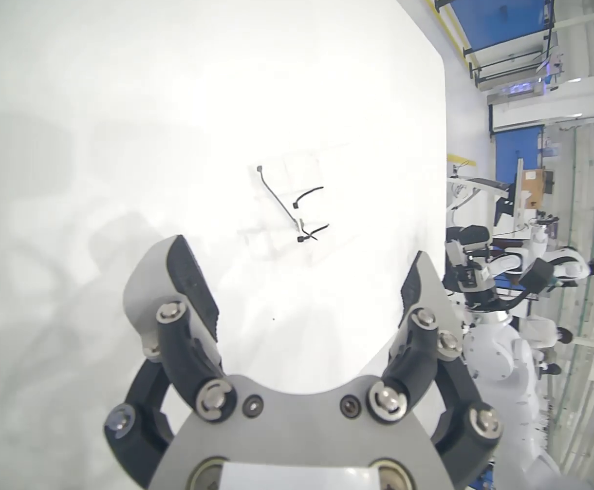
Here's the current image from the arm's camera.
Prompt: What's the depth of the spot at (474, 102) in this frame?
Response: Approx. 3755 millimetres.

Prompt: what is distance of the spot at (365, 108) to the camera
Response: Approx. 316 millimetres.

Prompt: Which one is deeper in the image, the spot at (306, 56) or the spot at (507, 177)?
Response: The spot at (507, 177).

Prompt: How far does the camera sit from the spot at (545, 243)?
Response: Approx. 1748 millimetres.

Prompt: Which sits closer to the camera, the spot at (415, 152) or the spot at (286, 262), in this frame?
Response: The spot at (286, 262).

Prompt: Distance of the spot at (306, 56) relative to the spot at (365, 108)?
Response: Approx. 123 millimetres.

